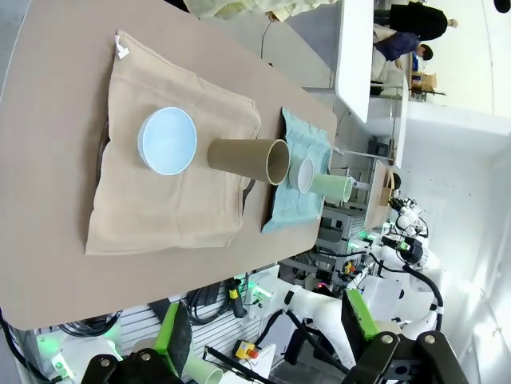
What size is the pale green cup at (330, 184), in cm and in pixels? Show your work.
Real span ~ 13.8 cm
Edges: (314, 179), (351, 191)
Span in pixels = sqrt((351 - 314)**2 + (191 - 179)**2) = 39 px
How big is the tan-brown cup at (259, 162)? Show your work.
Real span ~ 16.7 cm
Edges: (208, 162), (288, 162)
Span in pixels = 288 - 208 = 80 px
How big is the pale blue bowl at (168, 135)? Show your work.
Real span ~ 11.3 cm
Edges: (167, 107), (167, 174)
Span in pixels = 174 - 107 = 67 px
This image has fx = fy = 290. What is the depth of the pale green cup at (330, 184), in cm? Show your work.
Depth = focal length * real span / span in pixels = 290 * 13.8 / 39 = 102.6 cm
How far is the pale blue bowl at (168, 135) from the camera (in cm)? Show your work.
Depth = focal length * real span / span in pixels = 290 * 11.3 / 67 = 48.9 cm
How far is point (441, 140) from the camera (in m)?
4.308
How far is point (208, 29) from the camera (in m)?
0.540
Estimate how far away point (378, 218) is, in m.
2.686
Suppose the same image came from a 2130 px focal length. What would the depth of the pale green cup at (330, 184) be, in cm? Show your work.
Depth = focal length * real span / span in pixels = 2130 * 13.8 / 39 = 753.7 cm
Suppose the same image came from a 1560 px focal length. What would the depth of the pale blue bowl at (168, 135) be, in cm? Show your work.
Depth = focal length * real span / span in pixels = 1560 * 11.3 / 67 = 263.1 cm
